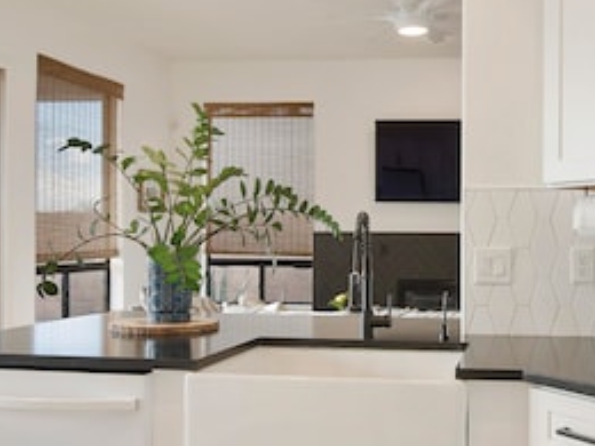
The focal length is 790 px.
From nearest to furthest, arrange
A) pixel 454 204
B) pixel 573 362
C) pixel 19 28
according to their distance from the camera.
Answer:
pixel 573 362, pixel 19 28, pixel 454 204

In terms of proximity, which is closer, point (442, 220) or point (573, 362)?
point (573, 362)

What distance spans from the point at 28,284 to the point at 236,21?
2361mm

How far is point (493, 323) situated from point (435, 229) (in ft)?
14.6

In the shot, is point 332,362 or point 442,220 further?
point 442,220

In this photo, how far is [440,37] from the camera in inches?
209

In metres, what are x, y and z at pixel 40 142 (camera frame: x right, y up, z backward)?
(-1.71, 0.54, -5.91)

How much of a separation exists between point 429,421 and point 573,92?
36.1 inches

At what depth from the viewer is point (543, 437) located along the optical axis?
5.67ft

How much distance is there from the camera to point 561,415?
1.67m

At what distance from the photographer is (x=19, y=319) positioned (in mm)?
5575

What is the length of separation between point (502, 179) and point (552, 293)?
15.4 inches

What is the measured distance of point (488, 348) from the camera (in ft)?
6.99

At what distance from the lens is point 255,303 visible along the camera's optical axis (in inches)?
251

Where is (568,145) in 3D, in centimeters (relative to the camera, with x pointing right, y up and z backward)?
(71, 21, -199)

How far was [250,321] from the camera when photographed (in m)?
2.89

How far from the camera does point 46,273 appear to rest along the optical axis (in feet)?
9.03

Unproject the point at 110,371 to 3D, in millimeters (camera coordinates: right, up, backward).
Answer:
(-446, -372, -2085)

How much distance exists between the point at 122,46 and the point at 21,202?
1847mm

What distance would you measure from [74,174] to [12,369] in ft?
14.3

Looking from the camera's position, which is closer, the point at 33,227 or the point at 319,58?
the point at 33,227

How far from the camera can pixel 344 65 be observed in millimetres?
7072

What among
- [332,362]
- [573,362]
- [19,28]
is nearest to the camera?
[573,362]
